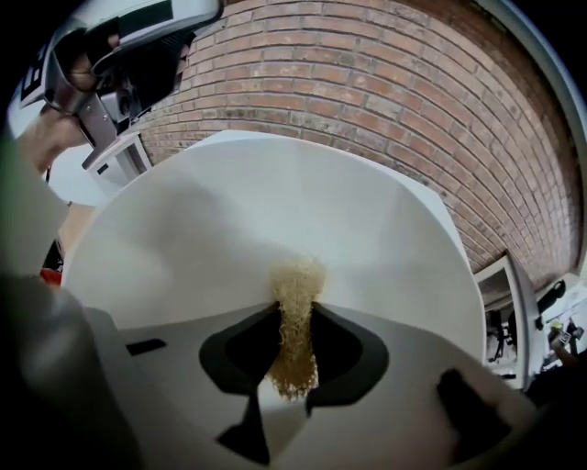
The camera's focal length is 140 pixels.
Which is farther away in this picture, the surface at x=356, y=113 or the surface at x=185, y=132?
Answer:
The surface at x=185, y=132
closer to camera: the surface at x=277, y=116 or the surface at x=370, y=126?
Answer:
The surface at x=370, y=126
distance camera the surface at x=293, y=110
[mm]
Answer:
404 millimetres
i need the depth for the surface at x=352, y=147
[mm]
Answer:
438 millimetres
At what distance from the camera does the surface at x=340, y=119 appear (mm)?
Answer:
380 millimetres
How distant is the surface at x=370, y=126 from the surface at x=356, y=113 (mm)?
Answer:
63 millimetres
